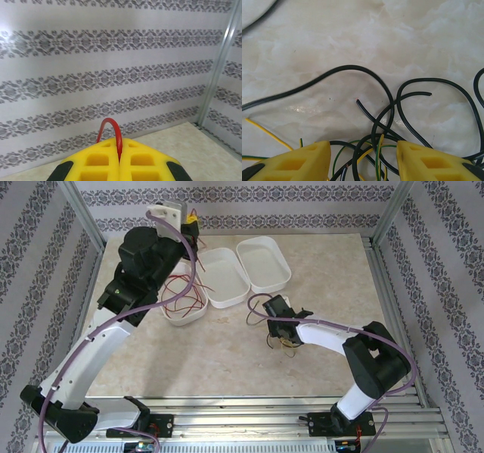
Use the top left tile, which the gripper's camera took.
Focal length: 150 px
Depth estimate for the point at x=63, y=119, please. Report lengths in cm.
The point at x=63, y=119 sits about 55.2 cm away.
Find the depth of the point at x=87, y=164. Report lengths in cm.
About 6.8 cm from the camera.
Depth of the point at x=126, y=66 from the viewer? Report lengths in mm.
Around 564 mm.
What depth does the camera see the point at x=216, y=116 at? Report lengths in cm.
It's about 79.5 cm away.
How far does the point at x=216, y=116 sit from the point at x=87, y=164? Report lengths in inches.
They're about 36.0 in apart.
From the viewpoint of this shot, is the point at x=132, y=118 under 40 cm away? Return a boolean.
false
